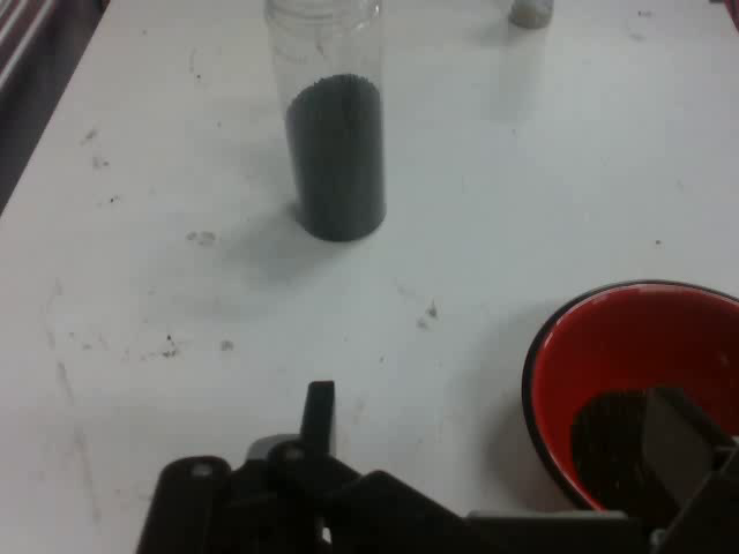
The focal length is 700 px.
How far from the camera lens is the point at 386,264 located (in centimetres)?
47.8

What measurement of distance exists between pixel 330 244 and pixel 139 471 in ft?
0.636

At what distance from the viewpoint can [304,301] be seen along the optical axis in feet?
1.510

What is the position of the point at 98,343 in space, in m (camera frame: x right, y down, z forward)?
(-0.172, 0.042, 0.446)

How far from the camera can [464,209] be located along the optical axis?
507mm

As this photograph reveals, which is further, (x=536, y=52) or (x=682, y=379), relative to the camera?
(x=536, y=52)

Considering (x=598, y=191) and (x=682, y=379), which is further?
(x=598, y=191)

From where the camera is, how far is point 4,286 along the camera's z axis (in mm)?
478

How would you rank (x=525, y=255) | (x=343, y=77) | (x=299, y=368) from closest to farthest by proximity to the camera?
(x=343, y=77) → (x=299, y=368) → (x=525, y=255)

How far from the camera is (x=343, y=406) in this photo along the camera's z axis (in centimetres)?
41.1

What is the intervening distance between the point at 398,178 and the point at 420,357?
0.526ft

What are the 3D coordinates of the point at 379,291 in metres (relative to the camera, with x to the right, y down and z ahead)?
(0.006, 0.010, 0.463)

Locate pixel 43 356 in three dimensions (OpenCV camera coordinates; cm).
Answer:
(-20.4, 5.0, 44.1)

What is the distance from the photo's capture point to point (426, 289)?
463mm

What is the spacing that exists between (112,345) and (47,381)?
4.2cm

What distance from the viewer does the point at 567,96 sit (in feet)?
1.913

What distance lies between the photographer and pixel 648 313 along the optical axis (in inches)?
15.38

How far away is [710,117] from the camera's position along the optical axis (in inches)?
22.02

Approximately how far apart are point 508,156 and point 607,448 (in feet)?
0.802

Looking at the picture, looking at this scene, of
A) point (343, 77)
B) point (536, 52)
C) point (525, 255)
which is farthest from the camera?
point (536, 52)

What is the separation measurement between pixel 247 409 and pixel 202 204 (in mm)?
179

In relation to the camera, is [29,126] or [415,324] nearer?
[415,324]

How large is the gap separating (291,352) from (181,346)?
70 mm
